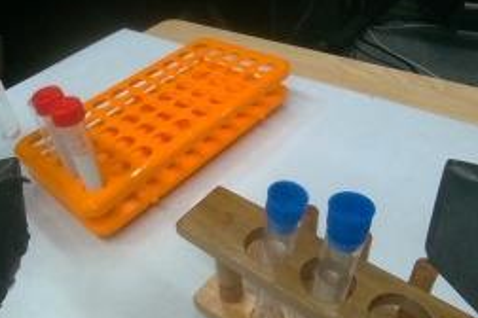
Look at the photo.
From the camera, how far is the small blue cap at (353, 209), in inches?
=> 5.9 in
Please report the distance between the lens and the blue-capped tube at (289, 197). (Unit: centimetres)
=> 16.5 cm
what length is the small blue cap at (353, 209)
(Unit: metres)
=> 0.022 m
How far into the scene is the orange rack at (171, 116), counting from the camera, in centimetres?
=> 36.1 cm
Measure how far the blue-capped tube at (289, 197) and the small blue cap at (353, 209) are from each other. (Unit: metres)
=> 0.025 m
